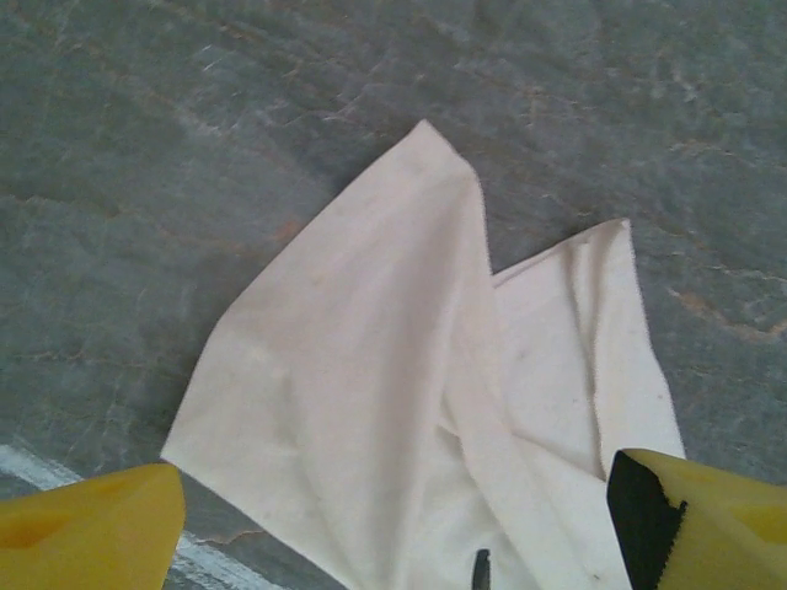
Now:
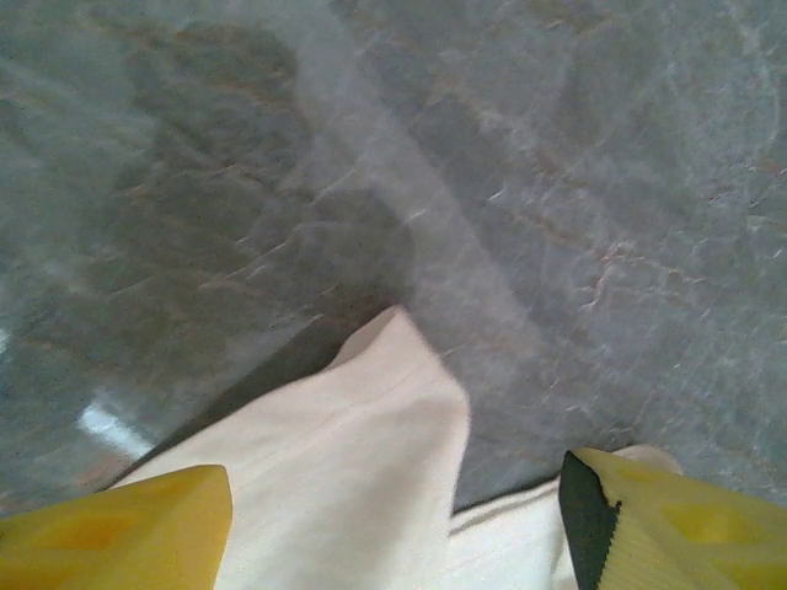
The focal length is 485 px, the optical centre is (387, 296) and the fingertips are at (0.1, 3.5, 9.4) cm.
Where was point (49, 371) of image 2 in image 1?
[259, 168]
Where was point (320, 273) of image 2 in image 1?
[380, 110]
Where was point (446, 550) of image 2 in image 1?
[495, 299]
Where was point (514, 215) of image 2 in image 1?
[471, 74]
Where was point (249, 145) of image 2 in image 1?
[338, 48]
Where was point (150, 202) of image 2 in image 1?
[298, 77]
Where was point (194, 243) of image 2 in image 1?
[319, 96]
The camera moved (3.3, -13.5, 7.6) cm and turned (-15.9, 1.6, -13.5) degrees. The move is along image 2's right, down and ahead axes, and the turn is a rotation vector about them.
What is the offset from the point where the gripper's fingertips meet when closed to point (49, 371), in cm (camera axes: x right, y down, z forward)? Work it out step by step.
Same point in image 1: (259, 168)
Lens distortion: small
Without the rotation = (259, 168) rotated by (15.9, -1.6, 13.5) degrees = (282, -26)
Shift in y = -26 − 371 = -397 px
Pixels from centre = -26 − 296 = -322 px
Depth = (focal length × move down − pixels from centre × move ahead) ÷ shift = (485 × (-13.5) − (-322) × 7.6) ÷ (-397) = (-6547.5 − (-2447.2)) ÷ (-397) = -4100.3 ÷ (-397) = 10.3 cm
Right of the camera = (x − centre x) × depth ÷ focal length = (49 − 387) × 10.3 ÷ 485 = -7.2 cm
Down from the camera = (y − centre y) × depth ÷ focal length = (371 − 296) × 10.3 ÷ 485 = 1.6 cm
Offset = (right, down, depth) − fingertips = (-7.2, 1.6, 10.3) − (0.1, 3.5, 9.4) = (-7.3, -1.9, 0.9) cm
Would closing now pinch that exact spot? no
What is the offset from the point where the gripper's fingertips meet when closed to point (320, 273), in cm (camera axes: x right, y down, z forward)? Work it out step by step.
Same point in image 1: (380, 110)
Lens distortion: small
Without the rotation = (380, 110) rotated by (15.9, -1.6, 13.5) degrees = (433, -64)
Shift in y = -64 − 273 = -337 px
Pixels from centre = -64 − 296 = -360 px
Depth = (focal length × move down − pixels from centre × move ahead) ÷ shift = (485 × (-13.5) − (-360) × 7.6) ÷ (-337) = (-6547.5 − (-2736)) ÷ (-337) = -3811.5 ÷ (-337) = 11.3 cm
Right of the camera = (x − centre x) × depth ÷ focal length = (320 − 387) × 11.3 ÷ 485 = -1.6 cm
Down from the camera = (y − centre y) × depth ÷ focal length = (273 − 296) × 11.3 ÷ 485 = -0.5 cm
Offset = (right, down, depth) − fingertips = (-1.6, -0.5, 11.3) − (0.1, 3.5, 9.4) = (-1.7, -4.0, 1.9) cm
Would closing now pinch that exact spot? no
